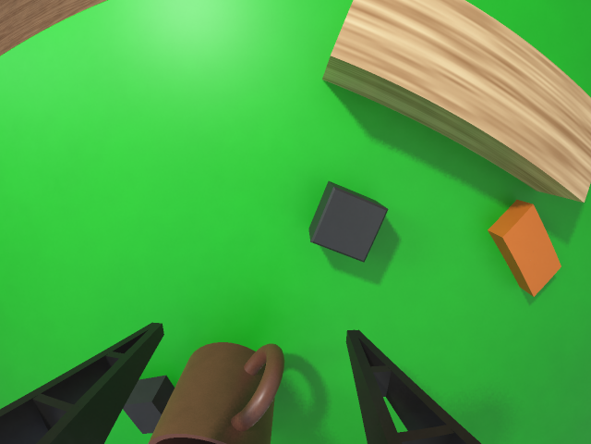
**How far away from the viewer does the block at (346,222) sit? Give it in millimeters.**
Approximately 162 millimeters.

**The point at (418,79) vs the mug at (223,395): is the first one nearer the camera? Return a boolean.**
True

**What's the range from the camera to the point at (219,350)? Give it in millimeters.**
Approximately 203 millimeters.

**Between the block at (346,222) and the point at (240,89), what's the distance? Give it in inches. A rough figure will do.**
Approximately 4 inches.

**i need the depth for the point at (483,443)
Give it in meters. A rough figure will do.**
Approximately 0.24 meters.

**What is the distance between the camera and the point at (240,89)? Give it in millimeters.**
Approximately 177 millimeters.

